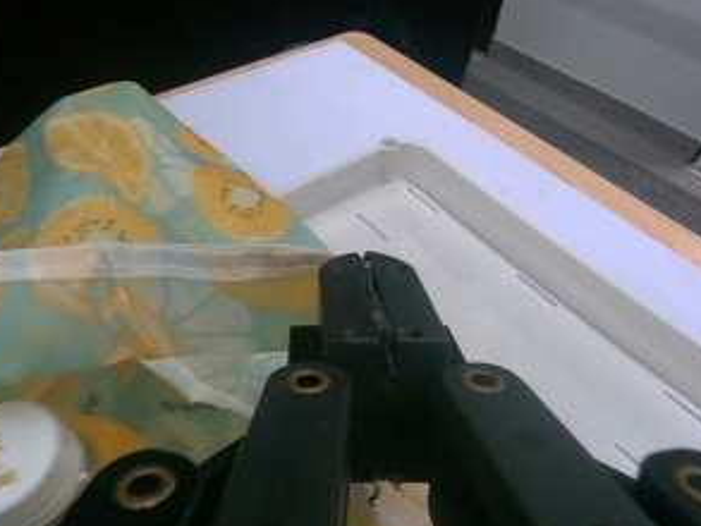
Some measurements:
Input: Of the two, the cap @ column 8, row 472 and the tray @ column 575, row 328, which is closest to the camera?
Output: The cap
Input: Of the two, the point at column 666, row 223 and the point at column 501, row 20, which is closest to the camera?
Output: The point at column 666, row 223
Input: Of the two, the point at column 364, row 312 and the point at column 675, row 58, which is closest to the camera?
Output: The point at column 364, row 312
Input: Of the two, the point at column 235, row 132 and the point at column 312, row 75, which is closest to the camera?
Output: The point at column 235, row 132
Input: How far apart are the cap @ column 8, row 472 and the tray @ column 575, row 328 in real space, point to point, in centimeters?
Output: 33.6 cm
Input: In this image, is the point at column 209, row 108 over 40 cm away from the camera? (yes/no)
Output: Yes
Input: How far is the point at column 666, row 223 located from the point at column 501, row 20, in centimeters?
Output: 158.1 cm
